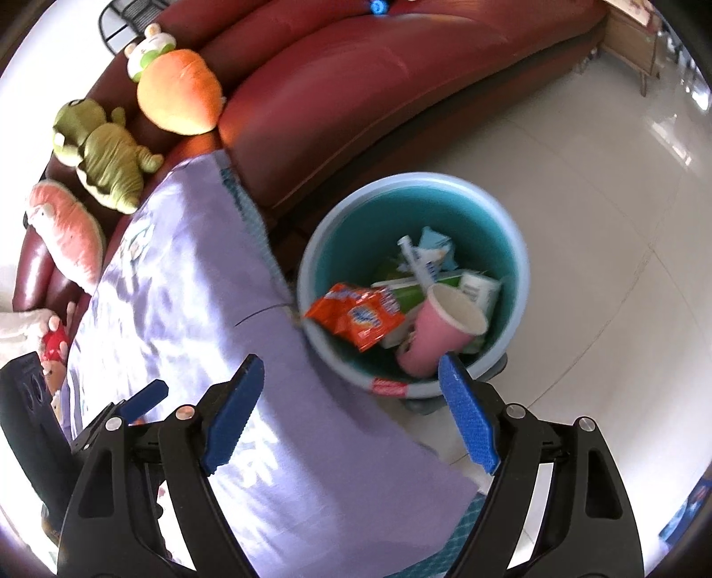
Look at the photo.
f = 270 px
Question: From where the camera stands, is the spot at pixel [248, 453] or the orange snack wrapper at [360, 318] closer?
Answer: the spot at pixel [248, 453]

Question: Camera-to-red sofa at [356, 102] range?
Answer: 42 centimetres

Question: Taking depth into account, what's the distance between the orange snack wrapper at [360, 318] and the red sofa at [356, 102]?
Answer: 40 centimetres

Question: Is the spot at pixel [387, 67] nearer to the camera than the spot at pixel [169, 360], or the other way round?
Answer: the spot at pixel [169, 360]

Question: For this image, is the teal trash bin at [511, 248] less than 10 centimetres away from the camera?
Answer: no

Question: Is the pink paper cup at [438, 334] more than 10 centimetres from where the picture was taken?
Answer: yes

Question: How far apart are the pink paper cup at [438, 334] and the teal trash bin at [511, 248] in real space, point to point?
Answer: 11 centimetres

